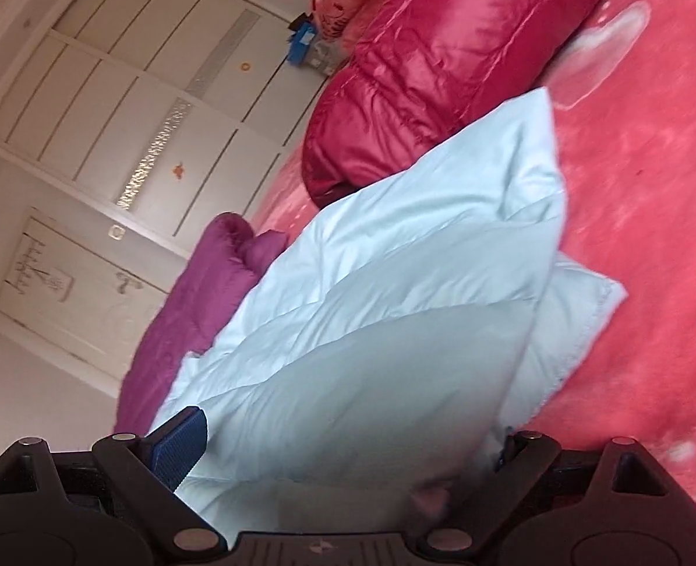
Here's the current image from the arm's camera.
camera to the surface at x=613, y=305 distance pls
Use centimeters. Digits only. 11.0
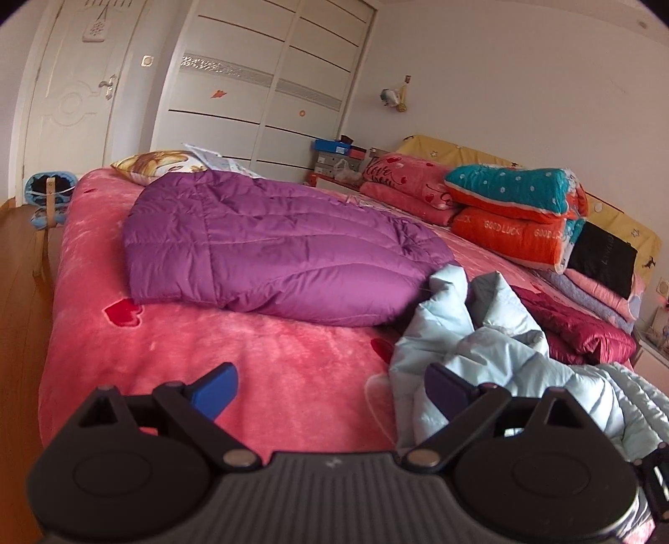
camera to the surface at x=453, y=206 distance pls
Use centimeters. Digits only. 143.3
